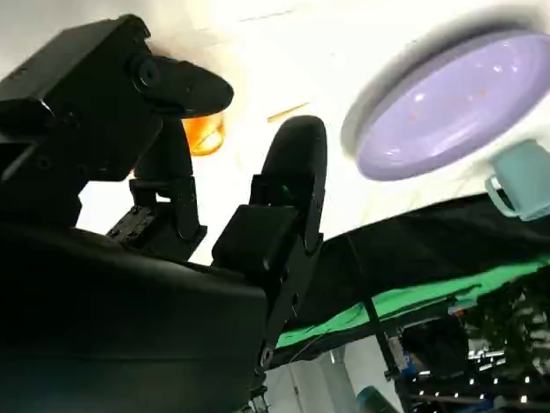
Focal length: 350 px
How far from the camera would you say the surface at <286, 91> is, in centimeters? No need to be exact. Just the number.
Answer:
27
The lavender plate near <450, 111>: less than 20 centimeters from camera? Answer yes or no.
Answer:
No
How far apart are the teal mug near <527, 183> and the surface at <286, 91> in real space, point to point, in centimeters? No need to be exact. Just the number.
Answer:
40
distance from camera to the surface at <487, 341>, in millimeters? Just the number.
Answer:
3593
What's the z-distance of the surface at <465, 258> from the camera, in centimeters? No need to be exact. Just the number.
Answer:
90
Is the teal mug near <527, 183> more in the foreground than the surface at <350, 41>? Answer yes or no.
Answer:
No
